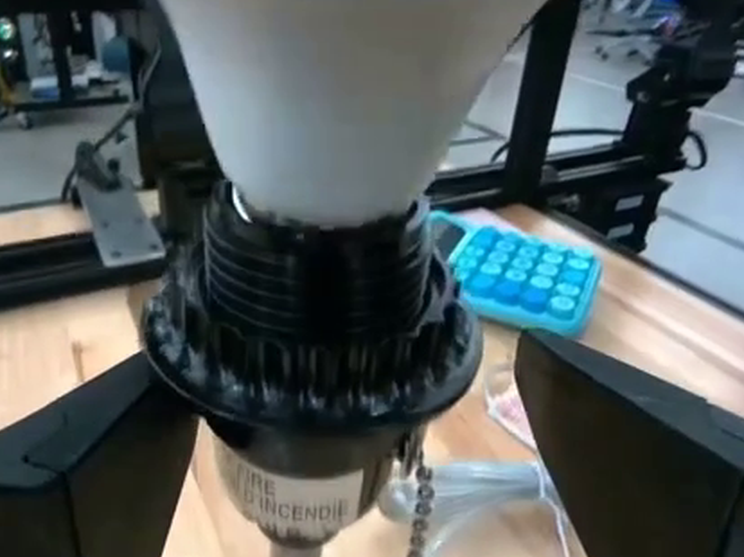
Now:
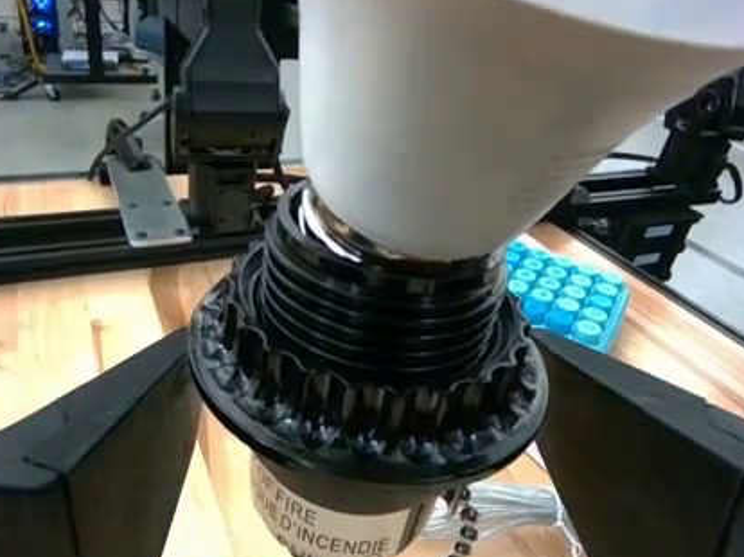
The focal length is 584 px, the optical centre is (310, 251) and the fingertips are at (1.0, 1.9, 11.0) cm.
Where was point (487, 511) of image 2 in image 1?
[472, 491]
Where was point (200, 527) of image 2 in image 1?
[193, 543]
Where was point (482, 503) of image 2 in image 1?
[467, 484]
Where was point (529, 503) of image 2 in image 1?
[512, 480]
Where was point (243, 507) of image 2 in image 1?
[235, 519]
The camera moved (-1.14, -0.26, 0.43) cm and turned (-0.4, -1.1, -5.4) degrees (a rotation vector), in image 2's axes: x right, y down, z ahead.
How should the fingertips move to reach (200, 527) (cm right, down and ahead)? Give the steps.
Match in image 1: (193, 543)
Lens distortion: small
Without the rotation = (193, 543) rotated by (0.4, 1.1, 5.4) degrees = (178, 525)
Disparity in x = 178 - 200 = -22 px
Pixels from centre = 178 - 310 = -132 px
Depth = (focal length * move right - pixels from centre * move ahead) / disparity = (584 * (-1.14) - (-132) * 0.43) / (-22) = (-665.76 - (-56.76)) / (-22) = -609 / (-22) = 27.7 cm
Right of the camera = (x - centre x) * depth / focal length = (200 - 310) * 27.7 / 584 = -5.2 cm
Down from the camera = (y - centre y) * depth / focal length = (527 - 251) * 27.7 / 584 = 13.1 cm
Offset = (right, down, depth) - fingertips = (-5.2, 13.1, 27.7) - (1.0, 1.9, 11.0) = (-6.2, 11.2, 16.7) cm
If I closed now, would that point be between the fingertips? no
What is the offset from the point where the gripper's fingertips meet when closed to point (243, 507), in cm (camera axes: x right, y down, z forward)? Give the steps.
Match in image 1: (235, 519)
Lens distortion: small
Without the rotation = (235, 519) rotated by (0.4, 1.1, 5.4) degrees = (222, 506)
Disparity in x = 222 - 243 = -21 px
Pixels from centre = 222 - 310 = -88 px
Depth = (focal length * move right - pixels from centre * move ahead) / disparity = (584 * (-1.14) - (-88) * 0.43) / (-21) = (-665.76 - (-37.84)) / (-21) = -627.92 / (-21) = 29.9 cm
Right of the camera = (x - centre x) * depth / focal length = (243 - 310) * 29.9 / 584 = -3.4 cm
Down from the camera = (y - centre y) * depth / focal length = (507 - 251) * 29.9 / 584 = 13.1 cm
Offset = (right, down, depth) - fingertips = (-3.4, 13.1, 29.9) - (1.0, 1.9, 11.0) = (-4.4, 11.2, 18.9) cm
If I closed now, would that point be between the fingertips? no
